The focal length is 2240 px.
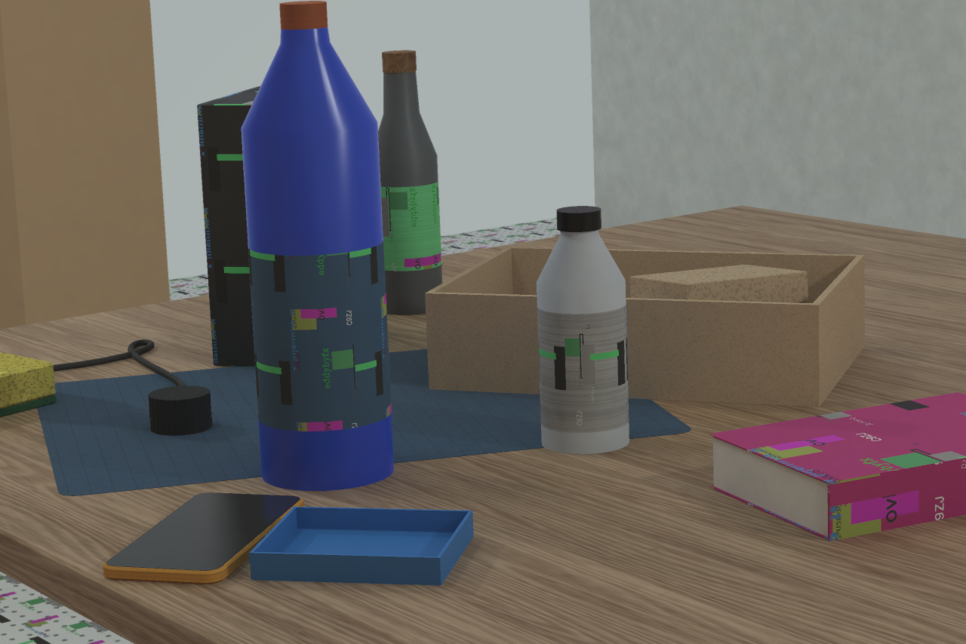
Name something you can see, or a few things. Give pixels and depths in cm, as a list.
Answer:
- phone [201,539]: 132.7 cm

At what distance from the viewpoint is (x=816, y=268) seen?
179.3 cm

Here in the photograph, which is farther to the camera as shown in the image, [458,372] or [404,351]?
[404,351]

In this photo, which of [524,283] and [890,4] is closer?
[524,283]

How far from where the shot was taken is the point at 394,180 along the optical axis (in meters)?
1.966

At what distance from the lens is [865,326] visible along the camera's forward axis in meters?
1.876

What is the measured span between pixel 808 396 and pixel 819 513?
307mm

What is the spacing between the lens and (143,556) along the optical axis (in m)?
1.300

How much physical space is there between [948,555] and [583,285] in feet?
1.092

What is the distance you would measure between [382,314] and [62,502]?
240mm

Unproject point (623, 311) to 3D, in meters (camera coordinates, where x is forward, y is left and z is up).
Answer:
(1.511, -0.095, 0.007)

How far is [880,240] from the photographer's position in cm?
226.7

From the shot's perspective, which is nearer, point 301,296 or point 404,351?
point 301,296

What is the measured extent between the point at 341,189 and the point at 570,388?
0.216 m

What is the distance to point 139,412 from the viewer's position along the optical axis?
1.672 meters

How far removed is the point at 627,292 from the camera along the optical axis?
1.849 m

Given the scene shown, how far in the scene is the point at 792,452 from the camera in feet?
4.480

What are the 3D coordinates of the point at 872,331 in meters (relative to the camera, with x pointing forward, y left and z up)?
(1.855, -0.322, -0.008)
